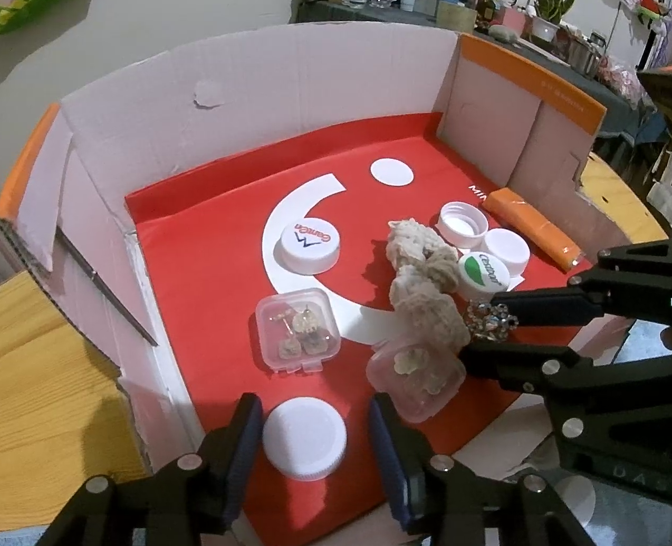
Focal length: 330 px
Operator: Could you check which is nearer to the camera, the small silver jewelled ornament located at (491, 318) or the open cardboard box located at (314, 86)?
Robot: small silver jewelled ornament
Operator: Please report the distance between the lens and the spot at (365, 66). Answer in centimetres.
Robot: 18.7
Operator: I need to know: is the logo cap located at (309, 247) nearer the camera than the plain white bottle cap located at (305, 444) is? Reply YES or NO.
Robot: NO
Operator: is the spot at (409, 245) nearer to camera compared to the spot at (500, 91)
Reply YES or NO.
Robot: YES
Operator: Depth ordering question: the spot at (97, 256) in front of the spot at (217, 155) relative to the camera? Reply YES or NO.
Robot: YES
